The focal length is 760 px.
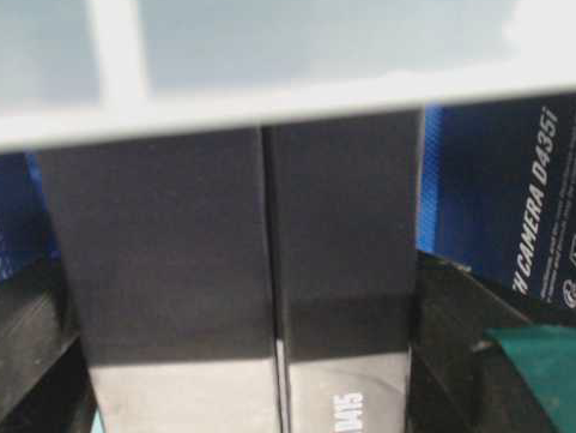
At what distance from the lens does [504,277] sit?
18.3 centimetres

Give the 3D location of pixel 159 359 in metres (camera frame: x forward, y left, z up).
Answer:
(0.128, 0.022, -0.024)

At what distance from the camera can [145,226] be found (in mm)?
116

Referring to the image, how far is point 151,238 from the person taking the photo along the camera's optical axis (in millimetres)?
117

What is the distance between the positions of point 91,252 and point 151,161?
0.061 feet

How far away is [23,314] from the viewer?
11.3 centimetres

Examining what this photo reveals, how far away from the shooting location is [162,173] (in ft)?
0.367

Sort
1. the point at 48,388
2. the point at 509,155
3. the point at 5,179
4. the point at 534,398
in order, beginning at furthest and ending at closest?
the point at 509,155
the point at 5,179
the point at 48,388
the point at 534,398

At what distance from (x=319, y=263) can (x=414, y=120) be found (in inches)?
1.08

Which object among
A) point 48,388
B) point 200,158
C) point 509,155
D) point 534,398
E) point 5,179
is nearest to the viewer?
point 534,398

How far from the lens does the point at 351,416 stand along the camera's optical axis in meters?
0.138

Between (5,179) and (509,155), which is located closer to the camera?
(5,179)

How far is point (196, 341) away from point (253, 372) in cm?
1.2

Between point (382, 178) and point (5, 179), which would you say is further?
point (5, 179)

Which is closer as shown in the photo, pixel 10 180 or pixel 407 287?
pixel 407 287

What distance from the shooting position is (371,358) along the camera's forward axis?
0.133m

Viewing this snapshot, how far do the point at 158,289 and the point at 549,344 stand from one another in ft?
0.193

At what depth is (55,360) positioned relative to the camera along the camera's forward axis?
12.9 centimetres

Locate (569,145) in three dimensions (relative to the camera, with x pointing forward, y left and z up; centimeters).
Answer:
(15.0, -5.4, 1.4)

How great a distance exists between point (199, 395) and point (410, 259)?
43mm

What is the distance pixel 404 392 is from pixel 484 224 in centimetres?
7.2

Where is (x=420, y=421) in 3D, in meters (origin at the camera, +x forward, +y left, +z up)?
(0.134, -0.023, -0.036)

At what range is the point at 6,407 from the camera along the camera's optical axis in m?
0.110
